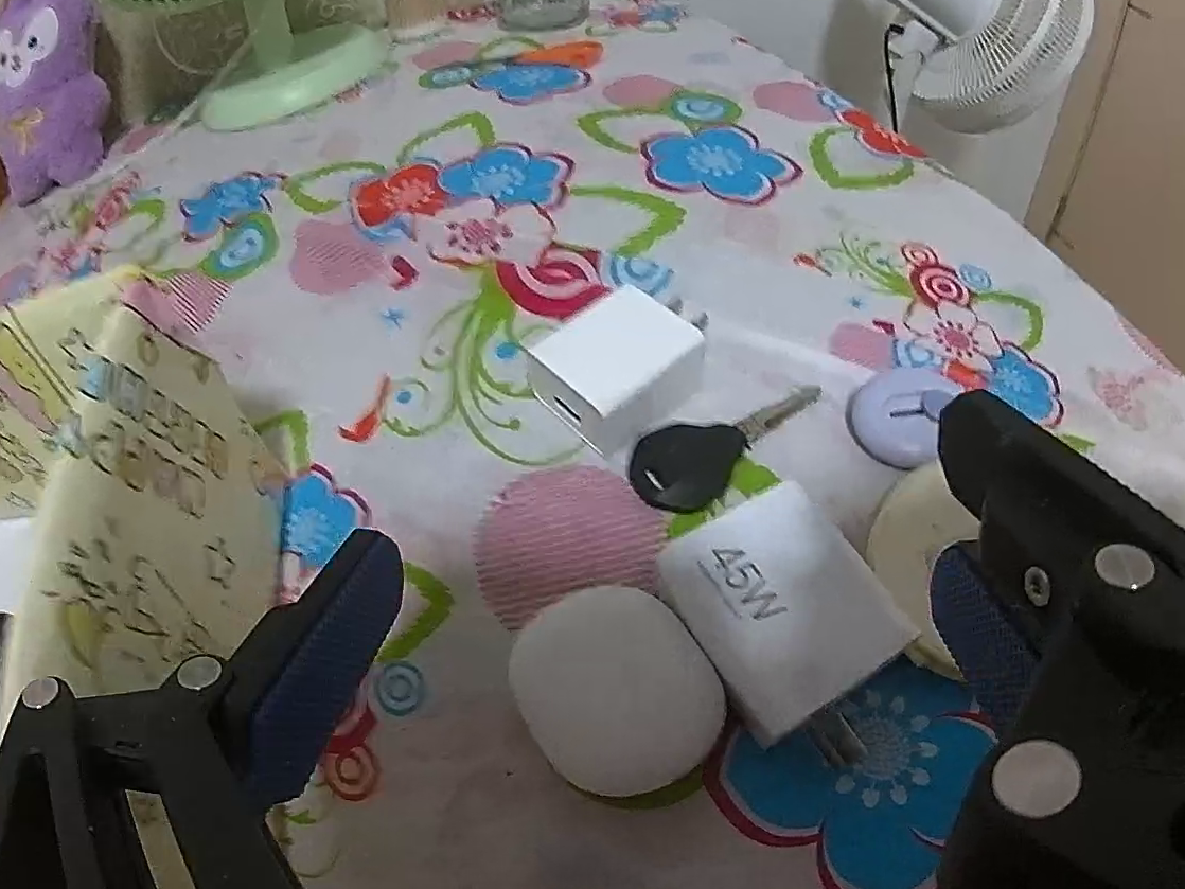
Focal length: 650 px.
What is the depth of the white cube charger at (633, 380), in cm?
21.2
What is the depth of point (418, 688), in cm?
15.1
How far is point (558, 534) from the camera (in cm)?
18.6
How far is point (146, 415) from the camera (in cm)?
11.4
